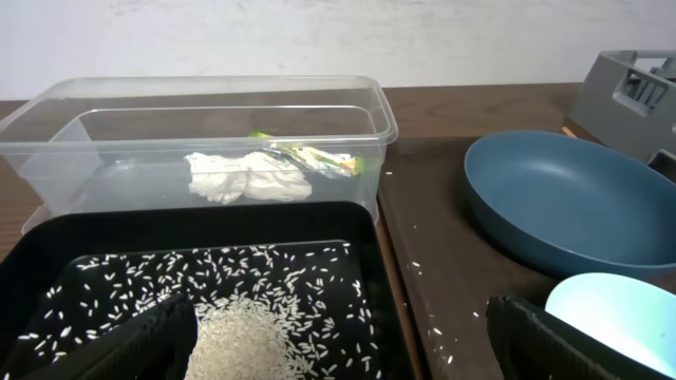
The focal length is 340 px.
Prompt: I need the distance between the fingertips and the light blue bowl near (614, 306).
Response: About 241 mm

